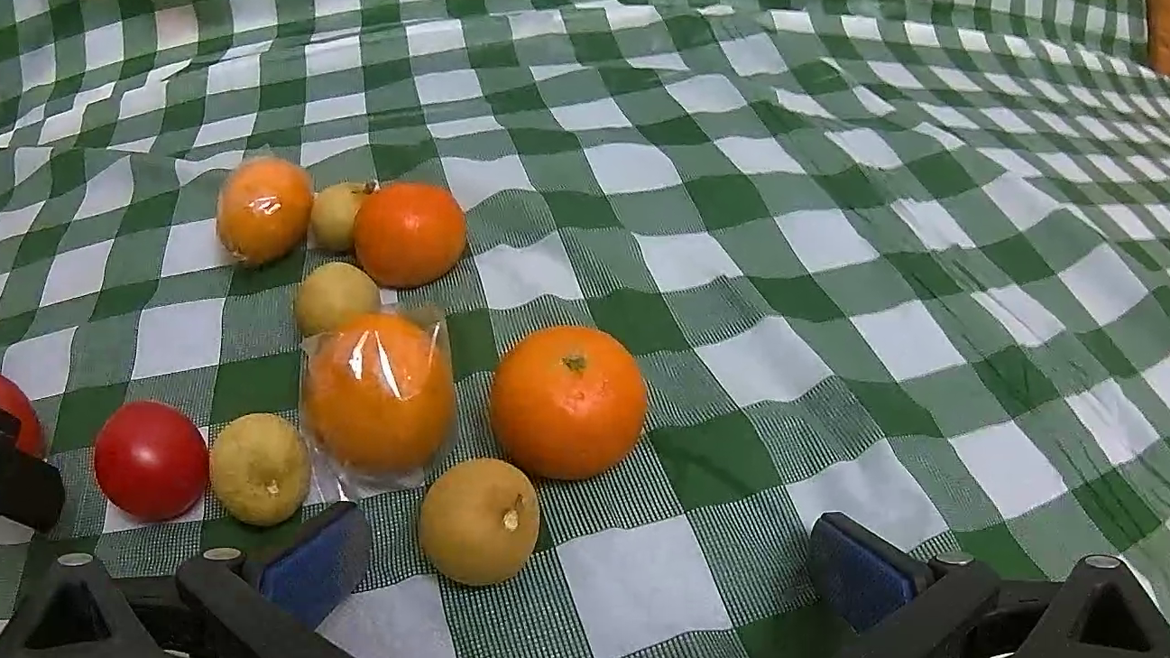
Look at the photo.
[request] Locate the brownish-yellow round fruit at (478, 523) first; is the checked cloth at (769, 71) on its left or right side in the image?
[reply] right
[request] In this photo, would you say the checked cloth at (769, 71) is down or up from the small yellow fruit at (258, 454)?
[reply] up
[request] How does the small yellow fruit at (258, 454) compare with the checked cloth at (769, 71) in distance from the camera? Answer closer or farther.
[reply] closer
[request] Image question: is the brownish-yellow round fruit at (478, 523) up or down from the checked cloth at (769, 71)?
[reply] down
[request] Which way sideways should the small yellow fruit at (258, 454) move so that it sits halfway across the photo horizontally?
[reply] right
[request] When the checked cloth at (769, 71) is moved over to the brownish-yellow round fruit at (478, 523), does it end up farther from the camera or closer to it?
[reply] closer
